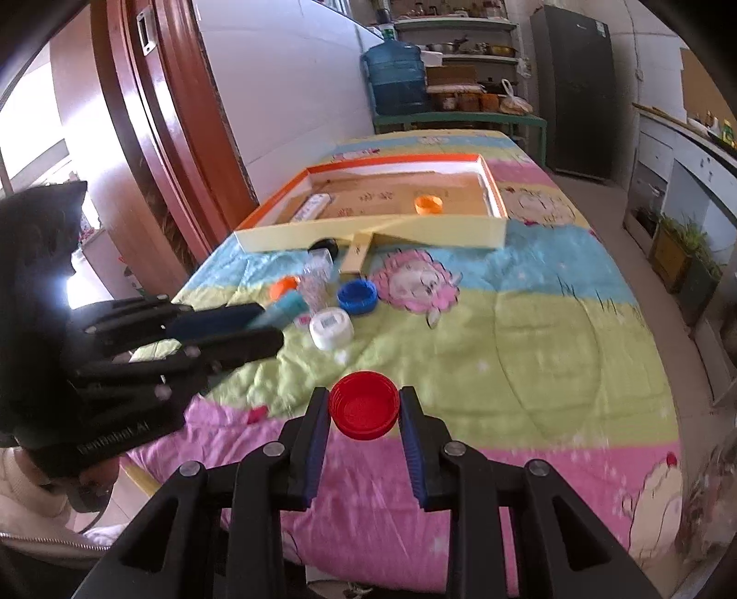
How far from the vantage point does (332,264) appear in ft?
0.849

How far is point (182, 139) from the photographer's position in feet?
0.973

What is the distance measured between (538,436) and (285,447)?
0.431ft

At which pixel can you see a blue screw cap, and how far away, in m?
(357,297), 0.226 m

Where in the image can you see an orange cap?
(283, 287)

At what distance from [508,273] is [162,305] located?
0.260 meters

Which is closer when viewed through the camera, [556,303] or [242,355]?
[242,355]

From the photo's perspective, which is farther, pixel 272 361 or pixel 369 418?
pixel 272 361

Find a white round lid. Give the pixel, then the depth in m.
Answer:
(330,327), 0.194 m

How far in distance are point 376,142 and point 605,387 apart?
752 millimetres

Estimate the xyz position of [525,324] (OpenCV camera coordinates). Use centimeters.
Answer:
(11.3, 0.2, 17.9)

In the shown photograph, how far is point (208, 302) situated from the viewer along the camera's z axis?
27.2cm

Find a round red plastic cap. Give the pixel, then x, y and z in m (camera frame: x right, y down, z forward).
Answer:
[364,404], at (-0.001, 0.035, 0.117)

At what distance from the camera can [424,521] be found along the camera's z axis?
0.111 m

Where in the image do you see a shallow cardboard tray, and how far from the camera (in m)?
[370,226], 0.261 m

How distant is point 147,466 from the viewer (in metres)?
0.146

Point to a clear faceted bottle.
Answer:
(318, 272)

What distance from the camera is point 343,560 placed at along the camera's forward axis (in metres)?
0.102

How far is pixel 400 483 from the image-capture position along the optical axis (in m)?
0.128

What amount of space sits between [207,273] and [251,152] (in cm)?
27.6

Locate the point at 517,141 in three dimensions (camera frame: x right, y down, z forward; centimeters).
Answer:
(120.5, -143.1, 167.0)

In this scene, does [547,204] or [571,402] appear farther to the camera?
[547,204]

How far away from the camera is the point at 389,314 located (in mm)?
211
